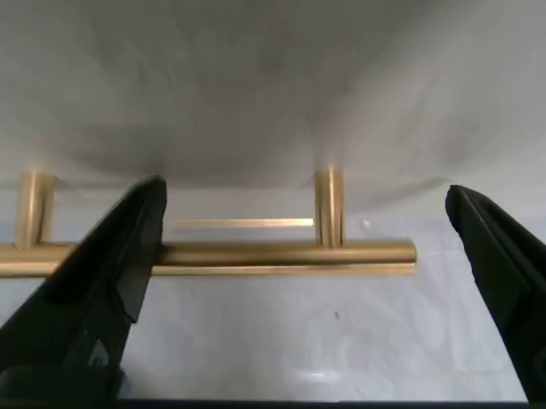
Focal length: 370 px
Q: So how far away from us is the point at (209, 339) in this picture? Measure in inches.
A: 22.1
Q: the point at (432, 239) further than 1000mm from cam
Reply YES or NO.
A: NO.
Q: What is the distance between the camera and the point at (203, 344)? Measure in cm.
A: 55.9
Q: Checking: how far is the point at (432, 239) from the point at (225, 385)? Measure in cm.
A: 39.2
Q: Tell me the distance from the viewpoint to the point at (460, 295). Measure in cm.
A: 58.2
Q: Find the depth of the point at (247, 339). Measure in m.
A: 0.562
